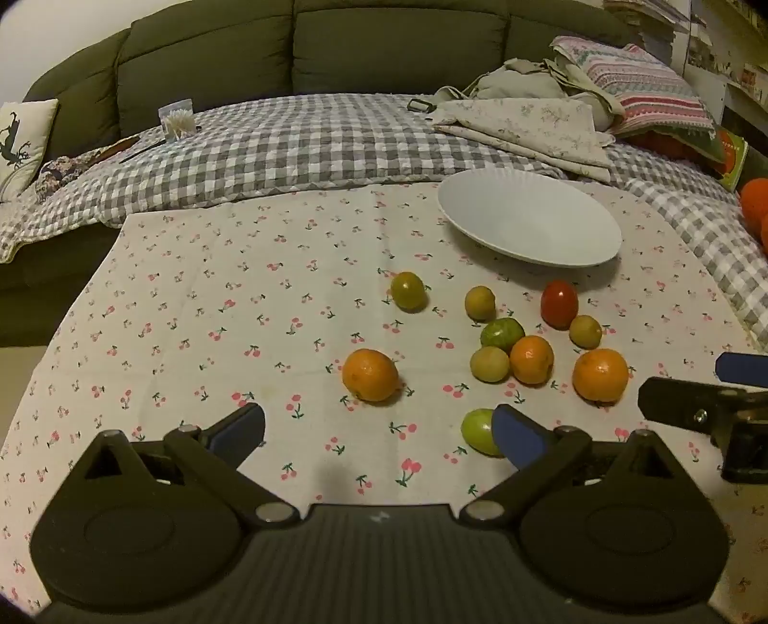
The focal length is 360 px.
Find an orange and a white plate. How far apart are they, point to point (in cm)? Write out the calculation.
Orange: pixel (369, 373), depth ≈ 22.1 cm
White plate: pixel (532, 217), depth ≈ 39.6 cm
Gap in the image plane ≈ 25.1 cm
Depth gap = 39.6 − 22.1 = 17.5 cm
Straight-line distance = √(gap in the image plane² + depth gap²) = √(25.1² + 17.5²) = 30.6 cm
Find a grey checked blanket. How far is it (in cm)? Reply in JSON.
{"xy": [292, 144], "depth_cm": 45.7}
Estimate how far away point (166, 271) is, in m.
0.354
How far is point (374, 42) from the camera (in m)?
0.725
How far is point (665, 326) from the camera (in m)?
0.270
